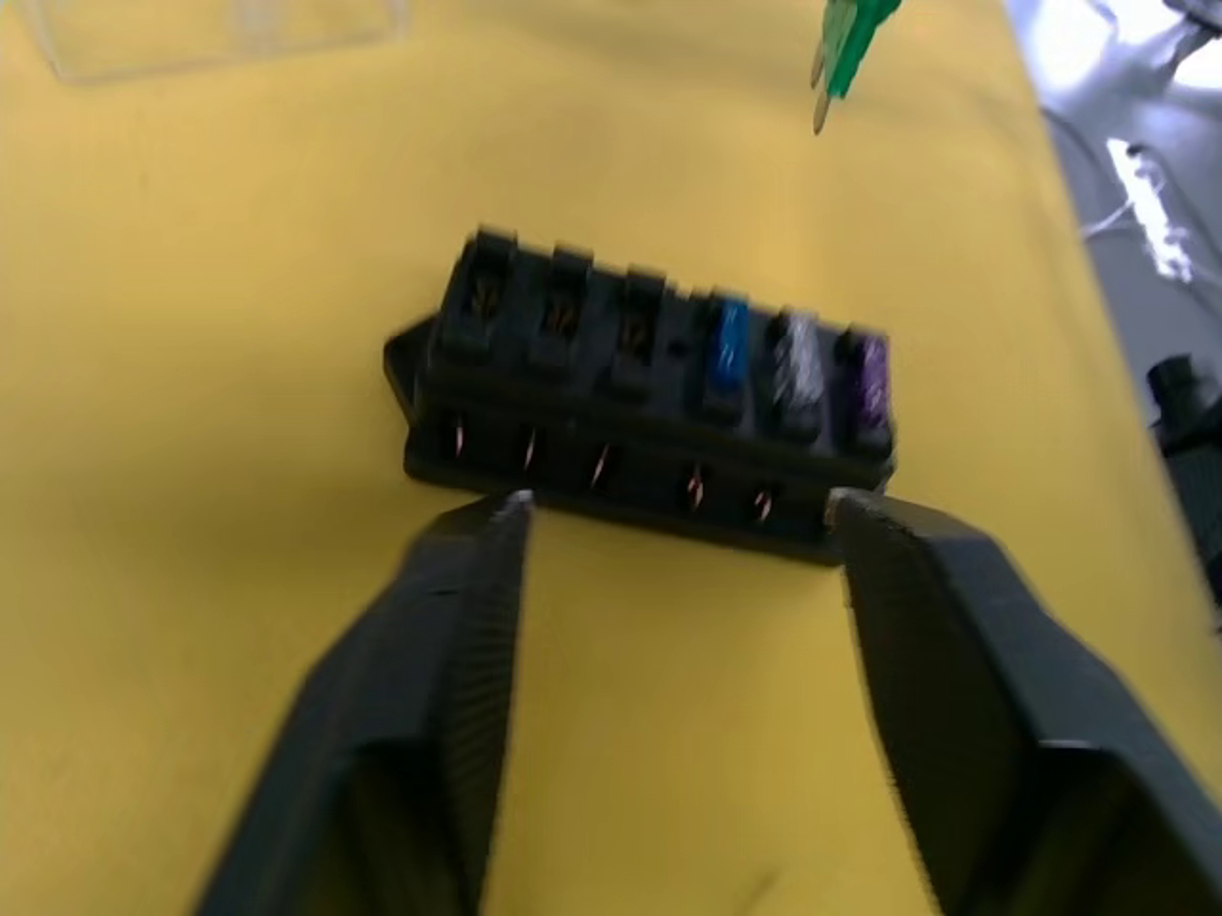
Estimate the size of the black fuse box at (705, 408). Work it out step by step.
Actual size ≈ 10.0 cm
Opposite edges: (390, 341), (892, 448)
Size in pixels = √((892 - 390)² + (448 - 341)²) = 513 px
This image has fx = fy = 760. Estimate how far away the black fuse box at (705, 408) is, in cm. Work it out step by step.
Depth = focal length × actual size / size in pixels = 760 × 10.0 / 513 = 14.8 cm
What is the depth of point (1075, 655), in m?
0.062
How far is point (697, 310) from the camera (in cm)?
15.2
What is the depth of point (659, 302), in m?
0.150
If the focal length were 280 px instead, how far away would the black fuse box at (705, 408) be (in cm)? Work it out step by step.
Depth = focal length × actual size / size in pixels = 280 × 10.0 / 513 = 5.5 cm
